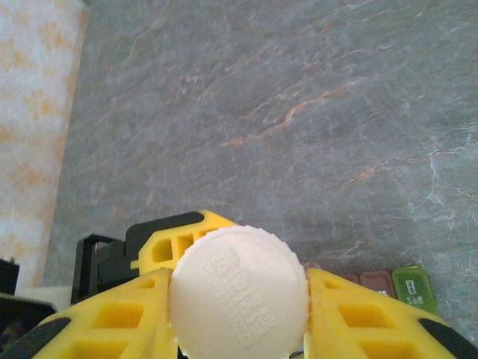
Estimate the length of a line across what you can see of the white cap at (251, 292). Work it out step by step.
Actual size ≈ 3.7 cm
Edges: (169, 292), (307, 292)
Size in the image = 307 - 169 = 138 px
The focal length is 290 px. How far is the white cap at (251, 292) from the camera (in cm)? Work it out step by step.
Distance = focal length × actual size / size in the image = 290 × 3.7 / 138 = 7.8 cm
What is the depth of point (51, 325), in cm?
6.1
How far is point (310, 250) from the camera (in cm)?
32.6
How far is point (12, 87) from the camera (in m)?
0.528
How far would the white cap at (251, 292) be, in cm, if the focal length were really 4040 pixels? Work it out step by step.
Distance = focal length × actual size / size in the image = 4040 × 3.7 / 138 = 108.3 cm
